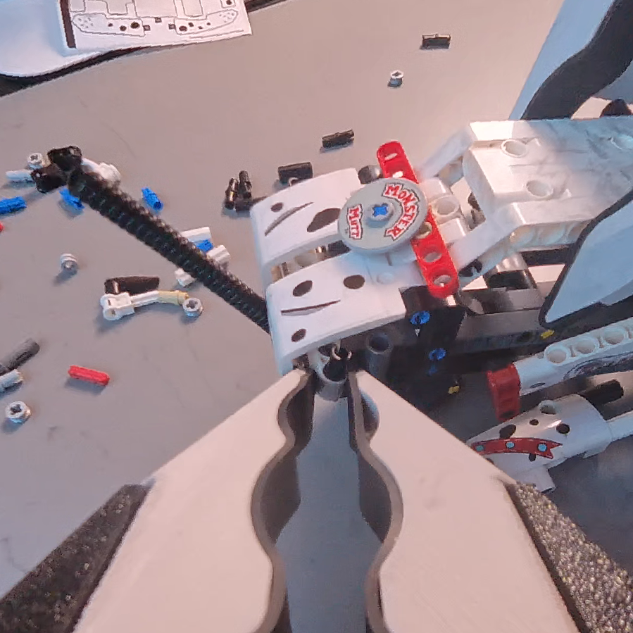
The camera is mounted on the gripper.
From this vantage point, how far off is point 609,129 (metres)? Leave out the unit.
0.17
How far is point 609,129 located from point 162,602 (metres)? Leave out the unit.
0.16
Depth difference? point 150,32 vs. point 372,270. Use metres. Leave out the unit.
0.23
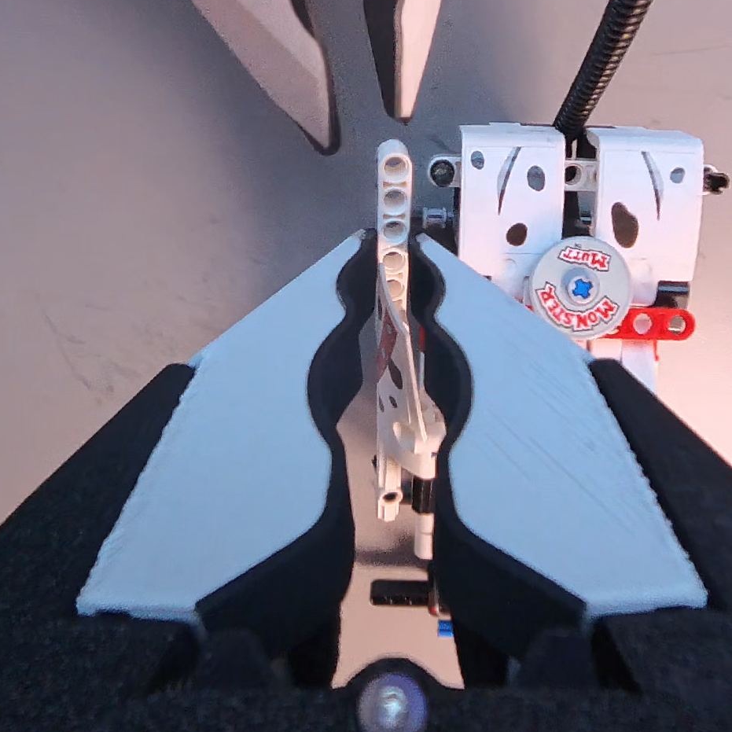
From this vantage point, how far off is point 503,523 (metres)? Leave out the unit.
0.07
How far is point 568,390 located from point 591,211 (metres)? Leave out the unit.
0.07
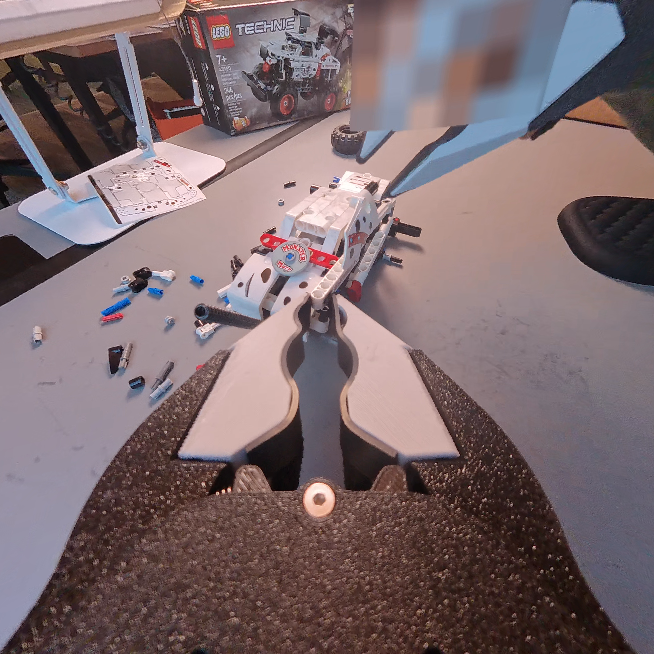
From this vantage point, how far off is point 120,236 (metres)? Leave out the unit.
0.31
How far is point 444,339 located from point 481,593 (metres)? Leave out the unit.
0.20
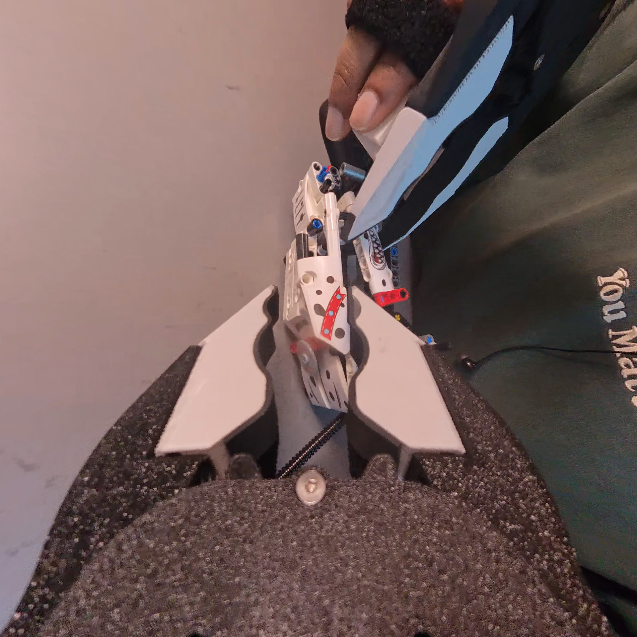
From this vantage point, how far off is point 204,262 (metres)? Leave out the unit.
0.16
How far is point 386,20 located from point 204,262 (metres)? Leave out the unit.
0.14
